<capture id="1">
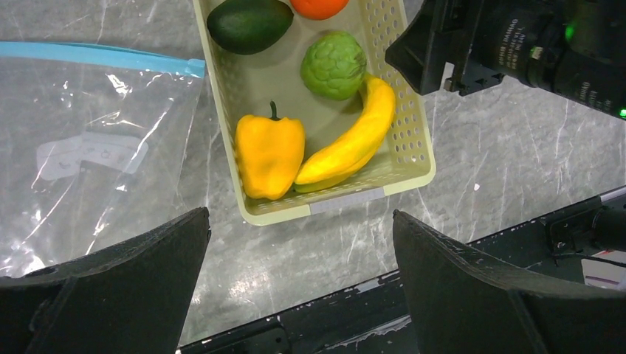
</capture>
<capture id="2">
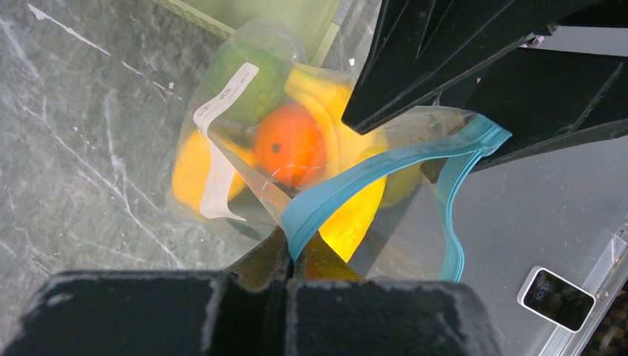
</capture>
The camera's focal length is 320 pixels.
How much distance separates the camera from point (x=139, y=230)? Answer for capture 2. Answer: About 424 mm.
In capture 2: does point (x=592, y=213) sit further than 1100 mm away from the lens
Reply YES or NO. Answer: NO.
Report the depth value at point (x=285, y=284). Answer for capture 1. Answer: The depth is 389 mm.
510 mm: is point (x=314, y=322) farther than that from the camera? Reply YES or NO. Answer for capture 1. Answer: NO.
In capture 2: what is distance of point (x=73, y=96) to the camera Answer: About 390 mm from the camera.
